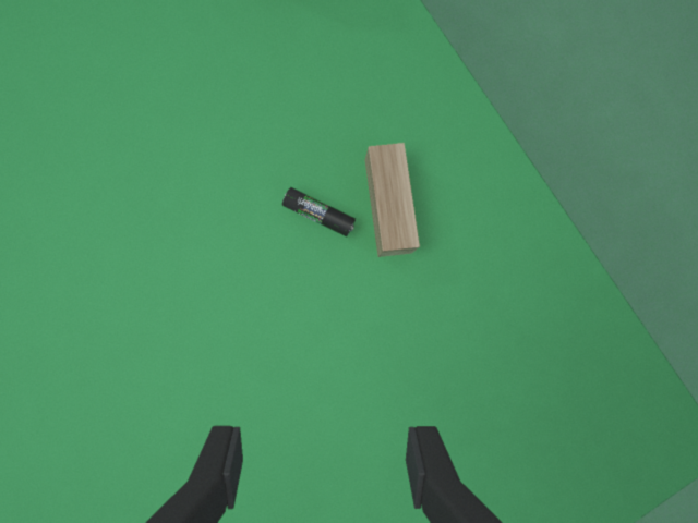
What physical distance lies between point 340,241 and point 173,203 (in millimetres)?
119

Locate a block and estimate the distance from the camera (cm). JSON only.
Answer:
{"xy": [390, 199], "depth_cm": 31.2}

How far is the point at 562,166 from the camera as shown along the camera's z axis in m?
1.208

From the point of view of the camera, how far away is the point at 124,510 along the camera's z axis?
0.294 m

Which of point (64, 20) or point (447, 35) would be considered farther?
point (447, 35)

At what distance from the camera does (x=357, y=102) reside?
0.347m

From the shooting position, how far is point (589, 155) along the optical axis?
1.217 metres

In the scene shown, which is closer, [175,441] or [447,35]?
[175,441]

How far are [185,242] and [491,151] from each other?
227 millimetres

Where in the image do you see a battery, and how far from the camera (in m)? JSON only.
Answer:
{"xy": [319, 211], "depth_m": 0.318}

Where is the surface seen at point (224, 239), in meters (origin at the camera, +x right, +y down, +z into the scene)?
(-0.087, -0.016, 0.325)

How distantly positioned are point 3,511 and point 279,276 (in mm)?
226

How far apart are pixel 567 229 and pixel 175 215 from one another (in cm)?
27.6

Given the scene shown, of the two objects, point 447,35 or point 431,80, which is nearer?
point 431,80

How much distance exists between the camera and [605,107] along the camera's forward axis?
1241 mm

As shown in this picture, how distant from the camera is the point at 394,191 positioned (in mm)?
313

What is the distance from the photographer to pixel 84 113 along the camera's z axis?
0.332 metres

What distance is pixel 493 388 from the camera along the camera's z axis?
32.2 cm

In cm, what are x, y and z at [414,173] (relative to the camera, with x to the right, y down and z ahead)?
(4.7, -6.3, 34.2)
